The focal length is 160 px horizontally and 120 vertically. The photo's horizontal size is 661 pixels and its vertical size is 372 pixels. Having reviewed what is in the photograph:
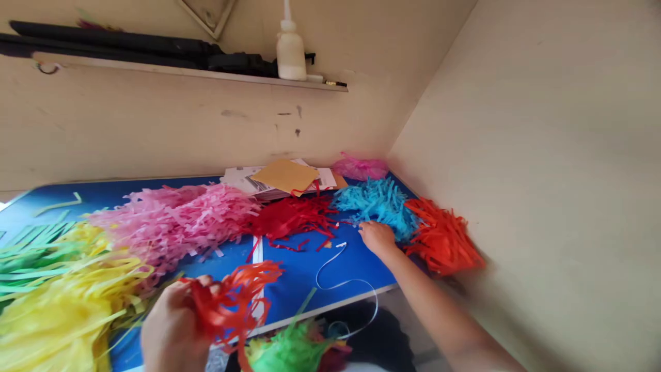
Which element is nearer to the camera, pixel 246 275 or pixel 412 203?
pixel 246 275

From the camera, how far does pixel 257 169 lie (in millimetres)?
639

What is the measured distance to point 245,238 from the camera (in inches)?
17.39

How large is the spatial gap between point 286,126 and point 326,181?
0.941 ft

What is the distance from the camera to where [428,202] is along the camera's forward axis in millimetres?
582

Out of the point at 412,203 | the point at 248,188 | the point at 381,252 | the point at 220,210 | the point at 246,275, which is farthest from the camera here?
the point at 412,203

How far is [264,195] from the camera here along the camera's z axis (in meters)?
0.502

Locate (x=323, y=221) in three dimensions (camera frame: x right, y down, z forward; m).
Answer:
(-0.033, 0.146, 0.499)

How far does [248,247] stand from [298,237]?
0.128 metres

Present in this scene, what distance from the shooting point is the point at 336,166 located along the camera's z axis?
0.727 metres

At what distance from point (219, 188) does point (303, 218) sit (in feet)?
0.819

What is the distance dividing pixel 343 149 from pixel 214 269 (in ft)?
2.109

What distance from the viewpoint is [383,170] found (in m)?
0.710

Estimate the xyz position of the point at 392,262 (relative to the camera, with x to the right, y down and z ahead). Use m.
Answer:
(0.129, 0.224, 0.360)

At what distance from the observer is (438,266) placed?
1.381 ft

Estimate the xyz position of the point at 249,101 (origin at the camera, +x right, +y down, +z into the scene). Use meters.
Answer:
(-0.226, -0.297, 0.431)

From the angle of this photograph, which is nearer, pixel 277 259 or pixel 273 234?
pixel 277 259

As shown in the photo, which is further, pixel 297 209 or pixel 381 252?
pixel 297 209

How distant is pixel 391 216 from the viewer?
1.678 ft

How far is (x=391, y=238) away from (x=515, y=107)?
2.755ft

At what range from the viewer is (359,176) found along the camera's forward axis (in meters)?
0.687

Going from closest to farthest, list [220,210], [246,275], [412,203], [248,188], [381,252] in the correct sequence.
[246,275]
[381,252]
[220,210]
[248,188]
[412,203]

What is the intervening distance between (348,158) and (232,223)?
1.537 feet
